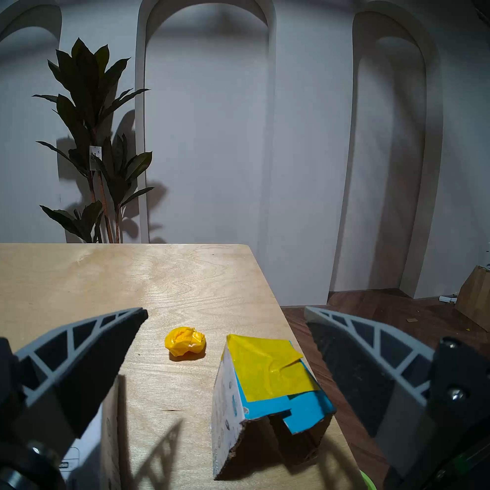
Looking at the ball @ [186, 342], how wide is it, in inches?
1.0 in
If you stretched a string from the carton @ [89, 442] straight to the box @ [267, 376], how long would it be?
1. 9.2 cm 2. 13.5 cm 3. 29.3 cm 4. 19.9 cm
1. 9.2 cm
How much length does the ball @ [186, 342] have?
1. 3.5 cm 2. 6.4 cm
1. 3.5 cm
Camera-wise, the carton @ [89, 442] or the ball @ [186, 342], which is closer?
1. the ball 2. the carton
2. the carton
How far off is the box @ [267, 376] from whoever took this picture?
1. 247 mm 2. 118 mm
2. 118 mm
